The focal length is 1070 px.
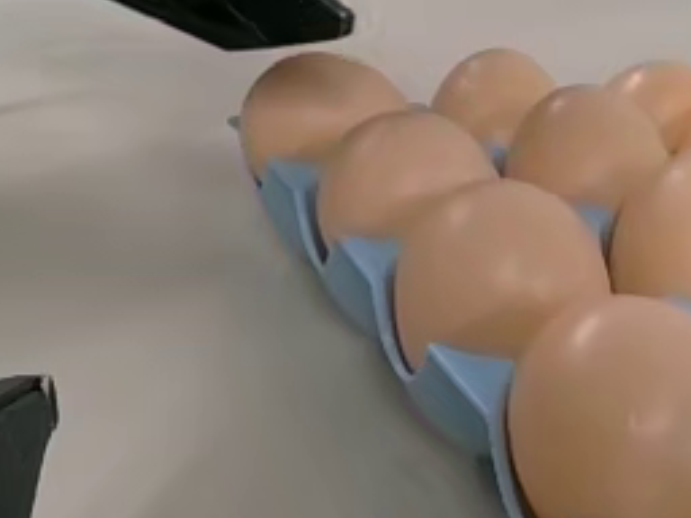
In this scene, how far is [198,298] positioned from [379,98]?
0.222ft

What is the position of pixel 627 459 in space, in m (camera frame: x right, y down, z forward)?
(0.040, 0.028, 0.147)

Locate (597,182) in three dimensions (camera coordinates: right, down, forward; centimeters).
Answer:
(5.7, -1.7, 24.1)

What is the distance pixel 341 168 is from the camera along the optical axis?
0.750ft

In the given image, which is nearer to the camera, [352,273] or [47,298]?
[352,273]

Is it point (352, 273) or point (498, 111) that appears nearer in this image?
point (352, 273)

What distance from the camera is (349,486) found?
20.1 cm

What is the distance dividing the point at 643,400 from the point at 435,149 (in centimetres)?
9.2

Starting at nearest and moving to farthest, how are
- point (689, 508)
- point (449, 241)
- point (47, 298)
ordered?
point (689, 508)
point (449, 241)
point (47, 298)

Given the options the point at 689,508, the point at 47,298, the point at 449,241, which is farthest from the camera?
the point at 47,298

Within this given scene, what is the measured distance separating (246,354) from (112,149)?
0.134m

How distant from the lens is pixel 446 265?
193 mm

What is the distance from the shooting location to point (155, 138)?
0.365 meters

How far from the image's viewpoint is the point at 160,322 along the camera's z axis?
0.253 meters

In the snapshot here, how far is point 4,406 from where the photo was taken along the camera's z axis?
0.089 m

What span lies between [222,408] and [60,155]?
0.154 meters

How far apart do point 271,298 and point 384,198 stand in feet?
0.190

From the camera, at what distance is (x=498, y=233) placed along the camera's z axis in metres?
0.194

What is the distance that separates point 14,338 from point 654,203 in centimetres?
14.3

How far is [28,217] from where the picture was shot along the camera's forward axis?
30.1 centimetres

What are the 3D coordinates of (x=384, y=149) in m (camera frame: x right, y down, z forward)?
(0.008, -0.023, 0.227)

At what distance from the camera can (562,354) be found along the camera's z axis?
0.158 m
